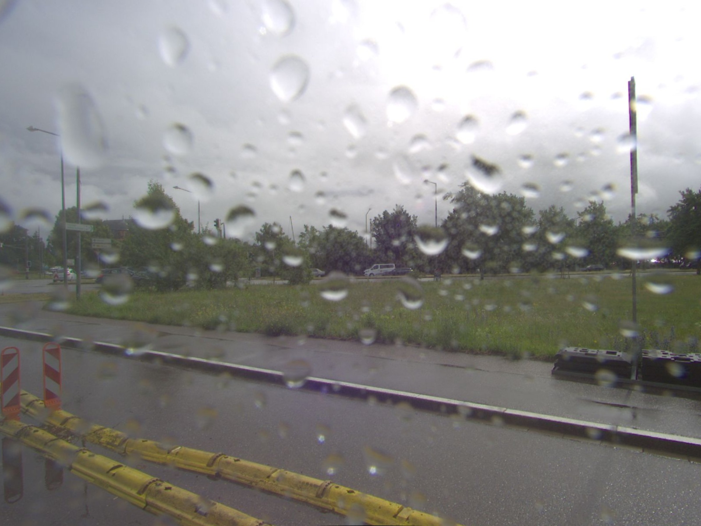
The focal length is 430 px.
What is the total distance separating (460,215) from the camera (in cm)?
4513

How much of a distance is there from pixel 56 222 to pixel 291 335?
17095mm

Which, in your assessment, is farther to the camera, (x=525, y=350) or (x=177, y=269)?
(x=177, y=269)

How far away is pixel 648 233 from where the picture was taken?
73995 millimetres

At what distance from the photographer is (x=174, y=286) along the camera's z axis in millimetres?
24591

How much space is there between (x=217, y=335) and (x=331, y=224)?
57.2m

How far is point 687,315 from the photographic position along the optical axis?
11713 mm

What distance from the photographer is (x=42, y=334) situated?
10.4 metres

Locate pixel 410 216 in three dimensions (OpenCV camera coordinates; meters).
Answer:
(9.40, -6.98, 66.58)

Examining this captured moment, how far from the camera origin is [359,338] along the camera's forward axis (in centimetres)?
826

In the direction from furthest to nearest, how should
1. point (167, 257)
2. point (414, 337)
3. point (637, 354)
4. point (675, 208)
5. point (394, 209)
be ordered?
point (394, 209)
point (675, 208)
point (167, 257)
point (414, 337)
point (637, 354)

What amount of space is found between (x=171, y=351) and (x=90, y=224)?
1263 cm

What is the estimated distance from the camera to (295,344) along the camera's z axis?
8068 millimetres

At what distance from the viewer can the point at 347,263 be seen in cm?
7374

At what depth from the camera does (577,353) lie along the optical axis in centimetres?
557

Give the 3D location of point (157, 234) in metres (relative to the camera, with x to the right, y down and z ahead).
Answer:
(-10.60, -1.49, 24.27)

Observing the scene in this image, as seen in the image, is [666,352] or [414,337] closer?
[666,352]

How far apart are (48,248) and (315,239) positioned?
4925 centimetres

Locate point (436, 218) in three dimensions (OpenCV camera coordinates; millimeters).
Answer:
(8563, -4213, 42528)

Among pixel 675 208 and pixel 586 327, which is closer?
pixel 586 327

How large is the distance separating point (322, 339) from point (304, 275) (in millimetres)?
22675

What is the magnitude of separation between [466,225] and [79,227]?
1326 inches

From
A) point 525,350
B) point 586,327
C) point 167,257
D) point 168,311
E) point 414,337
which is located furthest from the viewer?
point 167,257
